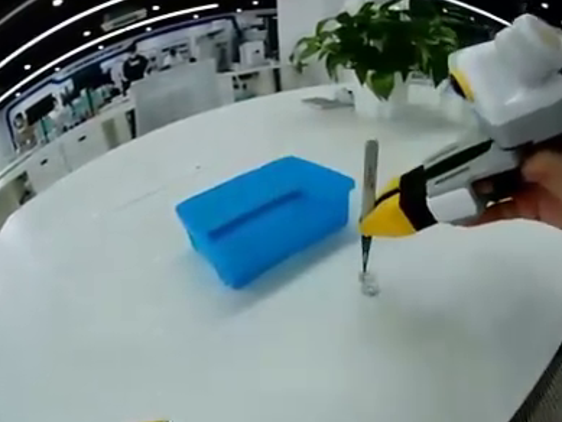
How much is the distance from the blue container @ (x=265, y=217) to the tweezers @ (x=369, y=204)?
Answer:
6.8 in.
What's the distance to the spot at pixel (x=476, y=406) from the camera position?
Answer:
5.7 in.
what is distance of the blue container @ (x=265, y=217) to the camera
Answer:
14.9 in.
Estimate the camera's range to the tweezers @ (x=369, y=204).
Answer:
9.1 in.
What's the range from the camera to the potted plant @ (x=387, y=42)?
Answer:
21.6 in.
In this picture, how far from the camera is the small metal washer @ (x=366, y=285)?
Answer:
10.3 in.
